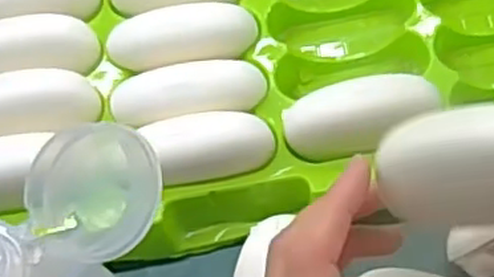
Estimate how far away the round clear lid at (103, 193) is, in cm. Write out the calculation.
Endpoints: (93, 123), (93, 264)
Physical size ≈ 4.5 cm
Size in the image = 264 - 123 = 141 px
Focal length ≈ 750 px
Depth = focal length * physical size / size in the image = 750 * 4.5 / 141 = 23.9 cm
